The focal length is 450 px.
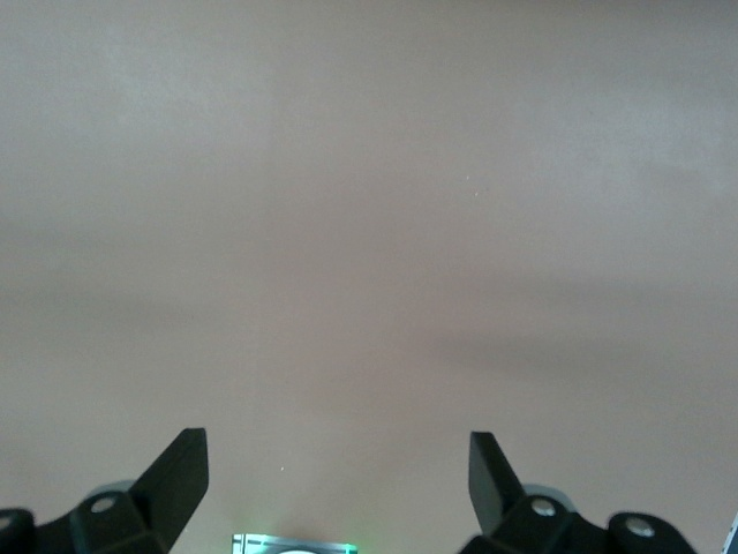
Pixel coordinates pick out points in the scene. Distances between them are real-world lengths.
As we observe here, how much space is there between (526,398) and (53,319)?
65.8 centimetres

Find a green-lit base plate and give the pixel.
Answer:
(293, 545)

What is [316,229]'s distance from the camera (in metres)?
0.569

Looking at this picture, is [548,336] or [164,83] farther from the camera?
[548,336]

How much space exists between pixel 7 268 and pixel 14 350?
0.116 metres

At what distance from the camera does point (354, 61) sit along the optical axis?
1.709 feet

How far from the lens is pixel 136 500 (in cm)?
11.5

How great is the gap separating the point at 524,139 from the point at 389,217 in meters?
0.190

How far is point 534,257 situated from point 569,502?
0.387 meters

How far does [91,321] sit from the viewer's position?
1.965ft

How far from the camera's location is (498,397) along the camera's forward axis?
625mm

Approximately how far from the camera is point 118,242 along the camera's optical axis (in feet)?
1.880

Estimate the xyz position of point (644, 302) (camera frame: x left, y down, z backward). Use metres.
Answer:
(-0.364, 0.032, -0.593)

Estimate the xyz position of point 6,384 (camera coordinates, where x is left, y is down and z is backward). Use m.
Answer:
(0.513, 0.149, -0.621)

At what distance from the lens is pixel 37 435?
0.641m

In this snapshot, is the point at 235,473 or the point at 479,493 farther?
the point at 235,473

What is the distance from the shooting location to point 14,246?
0.573 metres

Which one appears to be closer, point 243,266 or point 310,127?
point 310,127
